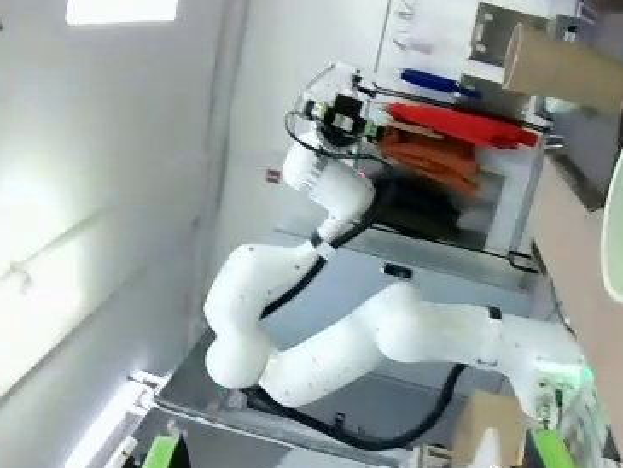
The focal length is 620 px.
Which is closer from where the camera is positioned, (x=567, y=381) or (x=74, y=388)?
(x=567, y=381)

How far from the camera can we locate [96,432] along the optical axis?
337.7 cm

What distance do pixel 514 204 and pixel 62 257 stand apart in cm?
316.0

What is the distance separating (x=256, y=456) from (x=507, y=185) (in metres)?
2.60

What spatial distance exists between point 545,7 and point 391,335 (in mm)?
3565

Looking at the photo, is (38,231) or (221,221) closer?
(38,231)

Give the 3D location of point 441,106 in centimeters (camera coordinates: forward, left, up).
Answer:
(403.1, -85.9, 85.8)

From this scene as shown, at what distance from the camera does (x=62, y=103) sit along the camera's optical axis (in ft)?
8.12

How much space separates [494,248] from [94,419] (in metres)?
3.05

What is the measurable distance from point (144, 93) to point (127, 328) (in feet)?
4.57

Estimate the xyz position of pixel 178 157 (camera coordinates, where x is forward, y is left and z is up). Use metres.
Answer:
(3.755, 0.822, 0.473)

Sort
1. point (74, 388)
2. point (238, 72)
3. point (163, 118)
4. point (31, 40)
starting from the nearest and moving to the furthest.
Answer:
1. point (31, 40)
2. point (74, 388)
3. point (163, 118)
4. point (238, 72)

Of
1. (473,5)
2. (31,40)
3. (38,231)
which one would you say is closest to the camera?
(31,40)

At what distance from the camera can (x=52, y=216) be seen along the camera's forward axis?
2.58 metres

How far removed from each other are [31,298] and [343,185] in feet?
6.42

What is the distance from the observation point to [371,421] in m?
4.32

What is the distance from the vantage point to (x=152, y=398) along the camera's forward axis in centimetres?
393.3

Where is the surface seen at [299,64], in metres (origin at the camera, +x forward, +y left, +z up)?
(4.299, 0.092, 1.208)

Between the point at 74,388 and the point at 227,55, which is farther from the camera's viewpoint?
the point at 227,55

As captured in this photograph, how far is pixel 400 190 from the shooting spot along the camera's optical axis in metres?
4.36

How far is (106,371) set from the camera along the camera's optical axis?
3.43m

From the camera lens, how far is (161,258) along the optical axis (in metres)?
3.82

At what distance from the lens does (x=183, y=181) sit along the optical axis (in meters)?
3.93
